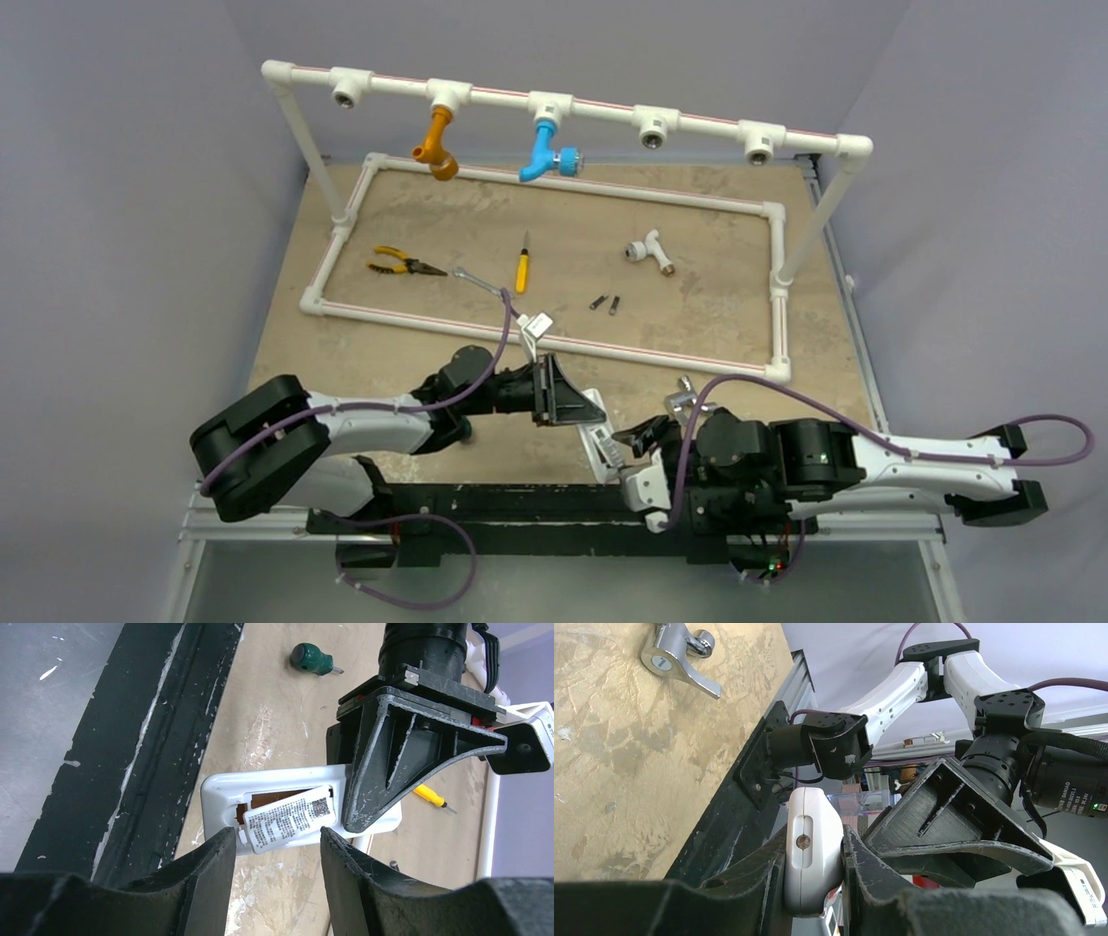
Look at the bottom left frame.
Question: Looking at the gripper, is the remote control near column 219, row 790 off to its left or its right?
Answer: To grasp the remote control near column 219, row 790, the jaws have to slide left.

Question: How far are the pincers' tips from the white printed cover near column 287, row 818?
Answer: From the fingertips, the distance to the white printed cover near column 287, row 818 comes to 1.6 centimetres.

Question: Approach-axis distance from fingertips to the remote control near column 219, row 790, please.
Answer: Counting only the direction the gripper points, the remote control near column 219, row 790 is ahead of the jaw tips by 2.2 centimetres.

